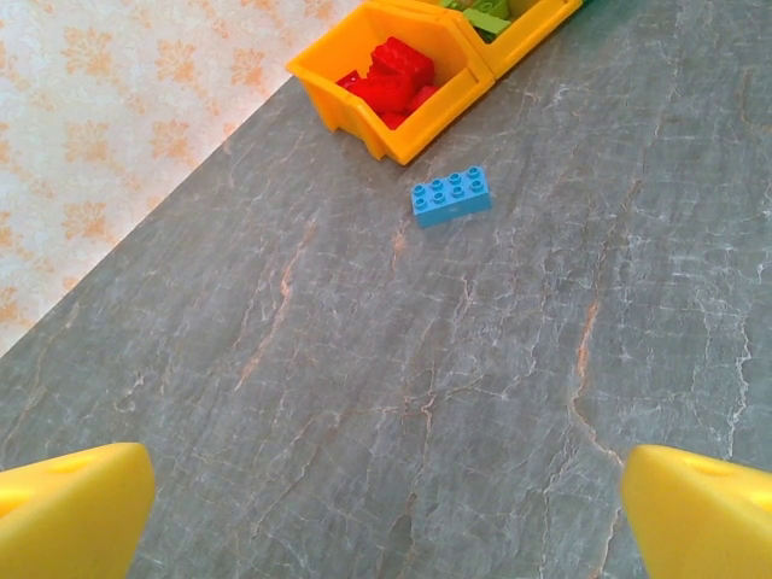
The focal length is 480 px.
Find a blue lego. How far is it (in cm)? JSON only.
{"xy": [454, 196], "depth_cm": 38.9}
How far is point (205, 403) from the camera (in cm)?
40.0
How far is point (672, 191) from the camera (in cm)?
34.1
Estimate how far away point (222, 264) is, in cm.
48.8
